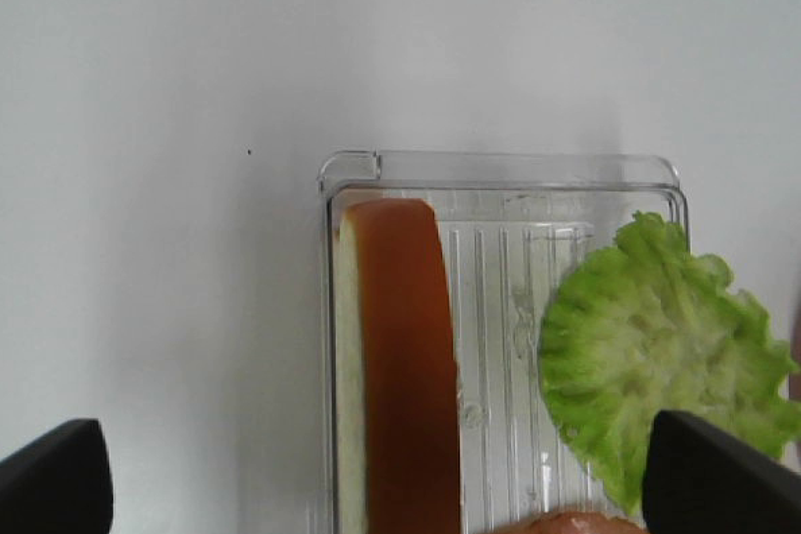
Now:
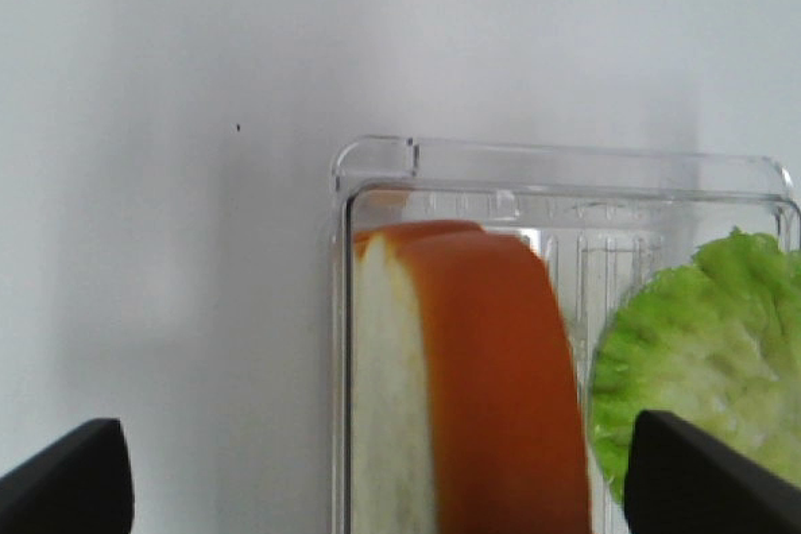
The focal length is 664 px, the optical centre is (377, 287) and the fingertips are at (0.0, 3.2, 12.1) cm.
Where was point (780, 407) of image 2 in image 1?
[679, 350]
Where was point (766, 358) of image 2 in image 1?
[665, 311]
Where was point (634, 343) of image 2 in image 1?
[571, 311]
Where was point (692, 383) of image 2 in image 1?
[619, 341]
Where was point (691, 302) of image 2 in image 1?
[615, 276]
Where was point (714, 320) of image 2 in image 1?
[632, 287]
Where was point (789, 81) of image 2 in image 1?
[689, 94]
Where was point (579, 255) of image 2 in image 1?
[524, 243]
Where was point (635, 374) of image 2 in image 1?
[574, 336]
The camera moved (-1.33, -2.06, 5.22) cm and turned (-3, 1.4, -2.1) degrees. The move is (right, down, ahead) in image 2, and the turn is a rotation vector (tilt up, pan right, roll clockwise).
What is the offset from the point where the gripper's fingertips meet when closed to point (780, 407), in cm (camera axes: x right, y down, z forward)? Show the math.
Same point in image 1: (679, 350)
Lens distortion: small
With the camera's turn undone = (679, 350) rotated by (3, -1.4, 2.1) degrees = (657, 325)
Shift in x = 657 - 780 = -123 px
Pixels from centre = 657 - 377 = 280 px
Depth = (focal length * move right - pixels from centre * move ahead) / shift = (664 * (-1.33) - 280 * 5.22) / (-123) = (-883.12 - 1461.6) / (-123) = -2344.72 / (-123) = 19.1 cm
Right of the camera = (x - centre x) * depth / focal length = (780 - 377) * 19.1 / 664 = 11.6 cm
Down from the camera = (y - centre y) * depth / focal length = (407 - 287) * 19.1 / 664 = 3.5 cm
Offset = (right, down, depth) - fingertips = (11.6, 3.5, 19.1) - (0.0, 3.2, 12.1) = (11.6, 0.3, 7.0) cm
Between the fingers? no
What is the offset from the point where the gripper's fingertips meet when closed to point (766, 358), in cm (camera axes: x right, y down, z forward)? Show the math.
Same point in image 1: (665, 311)
Lens distortion: small
With the camera's turn undone = (665, 311) rotated by (3, -1.4, 2.1) degrees = (645, 286)
Shift in x = 645 - 766 = -121 px
Pixels from centre = 645 - 377 = 268 px
Depth = (focal length * move right - pixels from centre * move ahead) / shift = (664 * (-1.33) - 268 * 5.22) / (-121) = (-883.12 - 1398.96) / (-121) = -2282.08 / (-121) = 18.9 cm
Right of the camera = (x - centre x) * depth / focal length = (766 - 377) * 18.9 / 664 = 11.1 cm
Down from the camera = (y - centre y) * depth / focal length = (358 - 287) * 18.9 / 664 = 2.0 cm
Offset = (right, down, depth) - fingertips = (11.1, 2.0, 18.9) - (0.0, 3.2, 12.1) = (11.1, -1.2, 6.8) cm
Between the fingers? no
